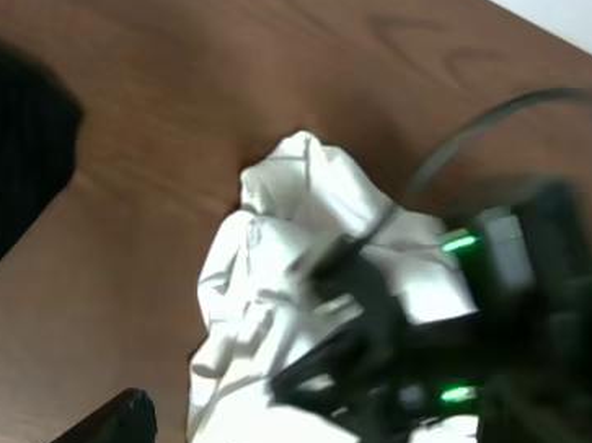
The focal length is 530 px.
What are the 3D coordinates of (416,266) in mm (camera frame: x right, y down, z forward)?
(113, 42, 494)

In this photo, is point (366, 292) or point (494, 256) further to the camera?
point (366, 292)

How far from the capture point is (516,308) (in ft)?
0.848

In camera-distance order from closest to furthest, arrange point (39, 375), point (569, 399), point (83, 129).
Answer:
point (569, 399), point (39, 375), point (83, 129)

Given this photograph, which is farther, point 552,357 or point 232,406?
point 232,406

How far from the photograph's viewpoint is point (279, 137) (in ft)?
1.544

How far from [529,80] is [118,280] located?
51.1 cm

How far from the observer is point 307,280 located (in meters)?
0.308

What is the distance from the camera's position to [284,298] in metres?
0.432

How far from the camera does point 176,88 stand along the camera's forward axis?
0.442 m

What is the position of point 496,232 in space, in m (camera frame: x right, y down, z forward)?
(0.094, 0.005, 0.245)

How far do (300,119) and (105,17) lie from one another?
0.182 m

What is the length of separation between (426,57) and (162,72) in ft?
0.925

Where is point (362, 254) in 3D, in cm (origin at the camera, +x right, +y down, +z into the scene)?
(4.0, 2.0, 31.4)

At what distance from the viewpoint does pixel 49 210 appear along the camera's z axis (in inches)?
15.10

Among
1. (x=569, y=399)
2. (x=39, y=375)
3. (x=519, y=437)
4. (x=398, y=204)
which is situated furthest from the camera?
(x=398, y=204)

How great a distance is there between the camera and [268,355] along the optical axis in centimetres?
41.5

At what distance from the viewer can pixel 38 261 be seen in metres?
0.374

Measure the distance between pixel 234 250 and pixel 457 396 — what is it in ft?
0.691

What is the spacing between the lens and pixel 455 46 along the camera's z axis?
582mm

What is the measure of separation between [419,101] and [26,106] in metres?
0.362

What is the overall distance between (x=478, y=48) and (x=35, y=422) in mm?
561

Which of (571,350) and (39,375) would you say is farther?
(39,375)
